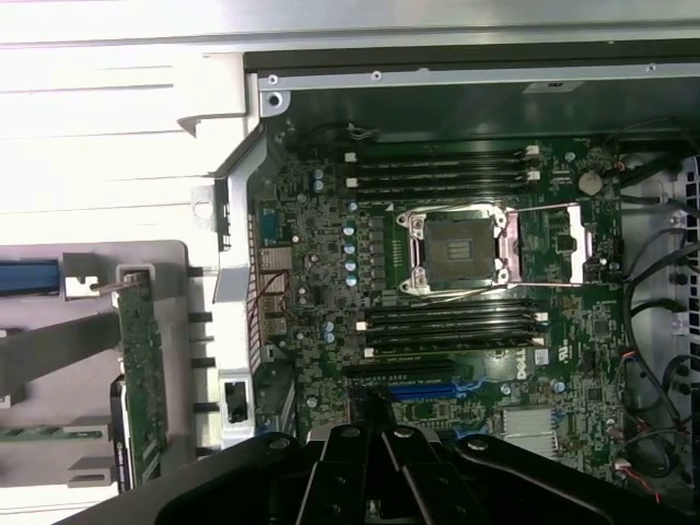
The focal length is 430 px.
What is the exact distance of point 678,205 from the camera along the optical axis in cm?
37.4

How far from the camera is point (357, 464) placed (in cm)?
9.0

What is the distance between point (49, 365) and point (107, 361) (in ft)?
0.299

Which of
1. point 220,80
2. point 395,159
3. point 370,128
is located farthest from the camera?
point 395,159

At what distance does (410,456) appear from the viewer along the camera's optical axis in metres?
0.096

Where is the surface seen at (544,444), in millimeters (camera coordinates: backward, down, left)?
(-364, 151, -166)

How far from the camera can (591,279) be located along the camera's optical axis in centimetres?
36.4

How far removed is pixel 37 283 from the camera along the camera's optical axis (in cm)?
30.4

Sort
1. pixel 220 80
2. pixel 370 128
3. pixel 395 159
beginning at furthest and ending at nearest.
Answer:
pixel 395 159 → pixel 370 128 → pixel 220 80

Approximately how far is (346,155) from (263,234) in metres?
0.090

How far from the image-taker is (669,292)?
385mm

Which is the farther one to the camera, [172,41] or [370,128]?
[172,41]

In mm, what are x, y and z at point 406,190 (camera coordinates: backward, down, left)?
(-357, -63, -47)

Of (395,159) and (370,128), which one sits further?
(395,159)

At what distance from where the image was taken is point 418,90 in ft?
0.710

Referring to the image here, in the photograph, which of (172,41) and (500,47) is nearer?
(500,47)

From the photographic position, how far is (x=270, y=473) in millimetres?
92

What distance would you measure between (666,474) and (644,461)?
1.7cm

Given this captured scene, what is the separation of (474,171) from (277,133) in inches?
6.89

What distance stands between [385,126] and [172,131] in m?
0.190

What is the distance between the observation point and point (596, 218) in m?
0.364

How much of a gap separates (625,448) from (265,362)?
318 millimetres

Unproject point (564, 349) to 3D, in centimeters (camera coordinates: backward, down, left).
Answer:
(-36.7, 7.0, -18.5)
